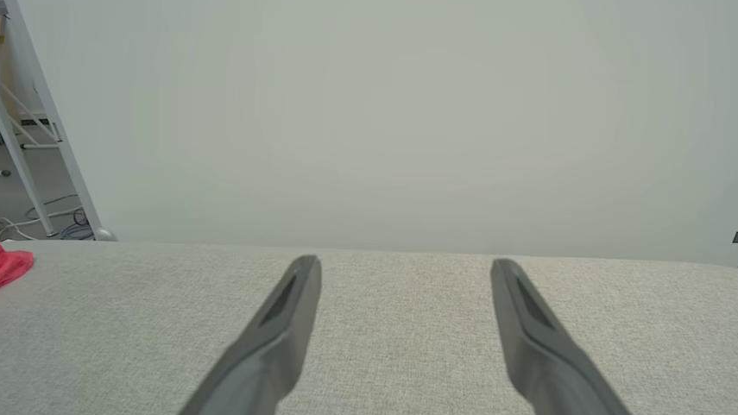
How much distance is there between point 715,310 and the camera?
360mm

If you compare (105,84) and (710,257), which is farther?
(105,84)

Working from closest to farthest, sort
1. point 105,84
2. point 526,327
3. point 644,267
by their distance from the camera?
point 526,327 < point 644,267 < point 105,84

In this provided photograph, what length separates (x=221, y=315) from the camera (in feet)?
1.26

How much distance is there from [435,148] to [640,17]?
318 millimetres

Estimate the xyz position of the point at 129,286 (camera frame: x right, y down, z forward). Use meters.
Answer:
(-0.245, 0.082, 0.440)

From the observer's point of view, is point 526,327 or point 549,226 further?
point 549,226

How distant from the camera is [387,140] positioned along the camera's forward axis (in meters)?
0.67

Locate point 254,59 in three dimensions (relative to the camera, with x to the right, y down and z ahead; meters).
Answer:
(-0.172, -0.223, 0.659)

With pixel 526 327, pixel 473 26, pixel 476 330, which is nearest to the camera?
pixel 526 327

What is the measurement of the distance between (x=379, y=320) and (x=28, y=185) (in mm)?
1524

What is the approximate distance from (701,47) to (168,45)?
75.7cm

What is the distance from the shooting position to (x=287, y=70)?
655 millimetres

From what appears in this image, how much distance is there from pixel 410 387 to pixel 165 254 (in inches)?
14.12

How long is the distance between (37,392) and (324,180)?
48.3 centimetres

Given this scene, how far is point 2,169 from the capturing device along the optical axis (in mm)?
2164

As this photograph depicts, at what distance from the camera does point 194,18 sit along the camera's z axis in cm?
65.1

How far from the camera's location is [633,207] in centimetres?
64.0

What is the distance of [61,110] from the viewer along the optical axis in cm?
77.5

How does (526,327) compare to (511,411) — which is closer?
(526,327)

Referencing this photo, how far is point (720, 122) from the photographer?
565mm

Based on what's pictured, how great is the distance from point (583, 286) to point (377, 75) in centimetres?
40.5

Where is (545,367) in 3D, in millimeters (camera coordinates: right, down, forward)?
(32, 29, 74)
